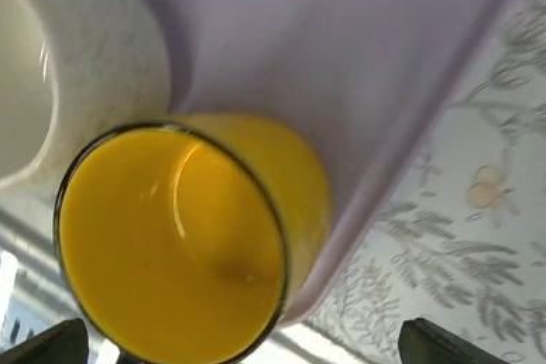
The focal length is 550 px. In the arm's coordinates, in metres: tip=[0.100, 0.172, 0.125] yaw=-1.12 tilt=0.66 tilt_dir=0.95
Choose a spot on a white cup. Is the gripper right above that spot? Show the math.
White cup: pixel (20, 48)
Going straight down, the gripper lands at: (281, 286)
Offset right in the image ≈ -0.138 m
Offset up in the image ≈ 0.079 m
Image right, in the arm's axes = (cos(yaw), sin(yaw)) = (cos(-1.12), sin(-1.12)) = (0.436, -0.900)
Image up, in the arm's axes = (-sin(yaw), cos(yaw)) = (0.900, 0.436)
Move = offset right · image right + offset up · image up = -0.138 · (0.436, -0.900) + 0.079 · (0.900, 0.436) = (0.011, 0.159) m
Goal = tip + move = (0.100, 0.172) + (0.011, 0.159) = (0.111, 0.331) m
Length of the move = √(0.011² + 0.159²) = 0.159 m
Lined up (within 0.02 m)? 0.159 ≥ 0.02, so no
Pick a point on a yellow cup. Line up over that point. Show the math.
Yellow cup: pixel (192, 225)
Going straight down, the gripper lands at: (281, 286)
Offset right in the image ≈ -0.067 m
Offset up in the image ≈ -0.002 m
Image right, in the arm's axes = (cos(yaw), sin(yaw)) = (cos(-1.12), sin(-1.12)) = (0.436, -0.900)
Image up, in the arm's axes = (-sin(yaw), cos(yaw)) = (0.900, 0.436)
Move = offset right · image right + offset up · image up = -0.067 · (0.436, -0.900) + (-0.002) · (0.900, 0.436) = (-0.031, 0.059) m
Goal = tip + move = (0.100, 0.172) + (-0.031, 0.059) = (0.069, 0.231) m
Length of the move = √((-0.031)² + 0.059²) = 0.067 m
Already lined up (within 0.02 m)? 0.067 ≥ 0.02, so no
